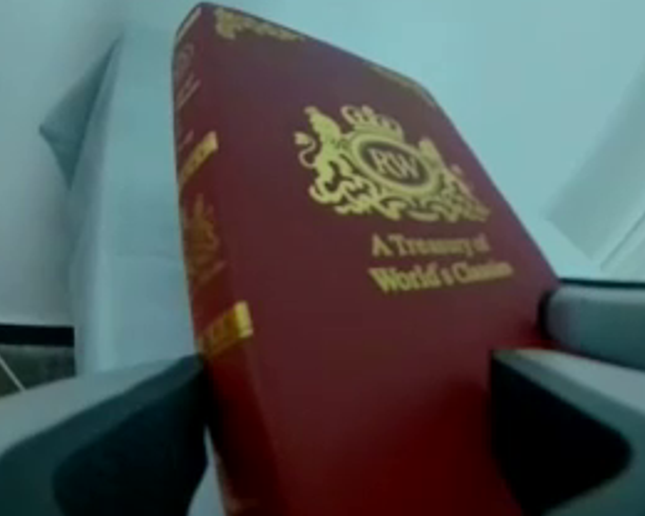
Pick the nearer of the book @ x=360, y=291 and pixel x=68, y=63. The book @ x=360, y=291.
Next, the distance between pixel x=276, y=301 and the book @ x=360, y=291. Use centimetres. 2.5 cm.
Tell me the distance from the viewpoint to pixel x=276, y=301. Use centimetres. 9.9 cm.
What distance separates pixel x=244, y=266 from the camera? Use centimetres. 9.9 cm.
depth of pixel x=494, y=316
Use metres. 0.126 m.
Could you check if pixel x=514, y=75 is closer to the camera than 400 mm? Nope.
